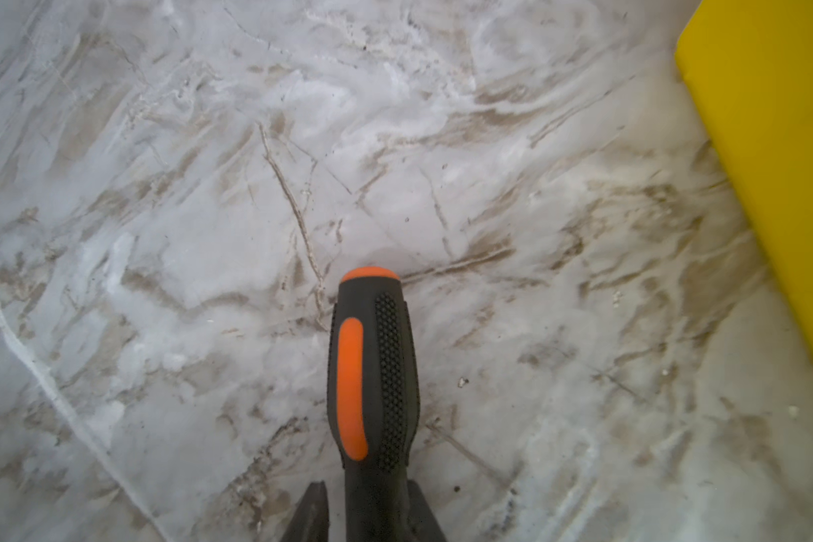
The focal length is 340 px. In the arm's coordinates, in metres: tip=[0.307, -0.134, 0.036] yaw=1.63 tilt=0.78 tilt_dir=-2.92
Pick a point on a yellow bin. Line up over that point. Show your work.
Yellow bin: pixel (764, 53)
Spot straight below the gripper: (364, 503)
Gap right in the picture ≈ 0.130 m
Gap up in the picture ≈ 0.125 m
Picture right, in the arm's axes = (cos(yaw), sin(yaw)) = (cos(1.63), sin(1.63)) = (-0.059, 0.998)
Picture up, in the arm's axes = (-sin(yaw), cos(yaw)) = (-0.998, -0.059)
Move = gap right × picture right + gap up × picture up = 0.130 × (-0.059, 0.998) + 0.125 × (-0.998, -0.059) = (-0.132, 0.122) m
New position = tip + move = (0.307, -0.134) + (-0.132, 0.122) = (0.175, -0.012) m
Length of the move = √((-0.132)² + 0.122²) = 0.180 m
Already lined up (within 0.02 m)? 0.180 ≥ 0.02, so no
